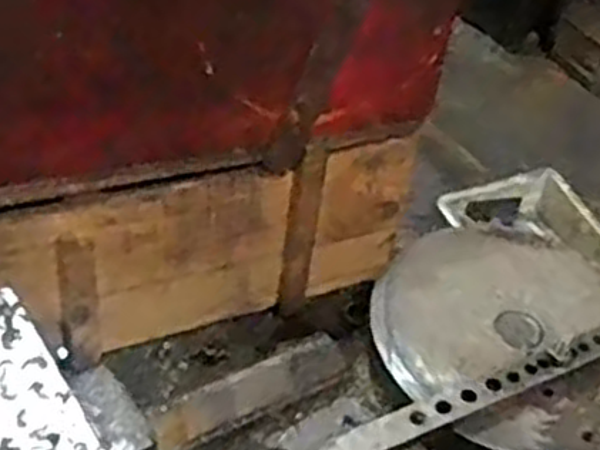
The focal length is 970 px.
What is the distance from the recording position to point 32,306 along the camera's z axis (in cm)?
68.2

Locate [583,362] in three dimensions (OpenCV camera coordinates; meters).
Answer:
(0.175, 0.085, 0.590)

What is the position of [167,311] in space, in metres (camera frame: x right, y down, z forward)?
(-0.101, 0.066, 0.743)

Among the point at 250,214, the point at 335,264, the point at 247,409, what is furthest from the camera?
the point at 335,264

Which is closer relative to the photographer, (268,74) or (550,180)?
(268,74)

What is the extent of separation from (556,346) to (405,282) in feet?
0.366

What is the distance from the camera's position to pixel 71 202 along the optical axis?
0.636 meters

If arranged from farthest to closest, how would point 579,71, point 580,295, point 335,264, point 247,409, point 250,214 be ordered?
point 579,71
point 335,264
point 250,214
point 580,295
point 247,409

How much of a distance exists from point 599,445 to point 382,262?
0.297m

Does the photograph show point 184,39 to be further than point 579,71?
No

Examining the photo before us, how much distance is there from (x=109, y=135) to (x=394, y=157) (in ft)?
0.770

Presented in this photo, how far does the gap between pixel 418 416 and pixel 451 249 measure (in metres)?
0.159

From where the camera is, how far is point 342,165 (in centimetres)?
72.1

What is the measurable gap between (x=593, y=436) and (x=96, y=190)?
0.348 meters

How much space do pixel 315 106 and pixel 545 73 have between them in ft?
6.655

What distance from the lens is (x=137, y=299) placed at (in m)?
0.718

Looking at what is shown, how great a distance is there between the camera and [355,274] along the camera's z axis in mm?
825

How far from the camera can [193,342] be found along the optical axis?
76.9 cm

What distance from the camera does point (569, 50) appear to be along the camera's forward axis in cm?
254.0

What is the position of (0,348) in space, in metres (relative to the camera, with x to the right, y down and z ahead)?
(-0.152, 0.063, 0.499)

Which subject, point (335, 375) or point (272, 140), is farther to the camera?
point (272, 140)

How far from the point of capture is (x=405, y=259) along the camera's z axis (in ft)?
2.176

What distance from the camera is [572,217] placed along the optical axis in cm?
87.4
